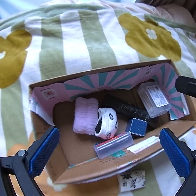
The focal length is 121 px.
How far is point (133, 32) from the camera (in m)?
0.385
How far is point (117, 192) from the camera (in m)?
0.216
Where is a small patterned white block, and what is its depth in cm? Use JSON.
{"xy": [132, 181], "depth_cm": 21.5}
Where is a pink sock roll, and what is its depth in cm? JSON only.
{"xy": [84, 118], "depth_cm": 24.0}
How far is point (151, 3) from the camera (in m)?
0.561
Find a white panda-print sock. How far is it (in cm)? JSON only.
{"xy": [107, 123], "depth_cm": 23.4}
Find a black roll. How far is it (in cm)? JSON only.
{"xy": [129, 109], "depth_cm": 27.8}
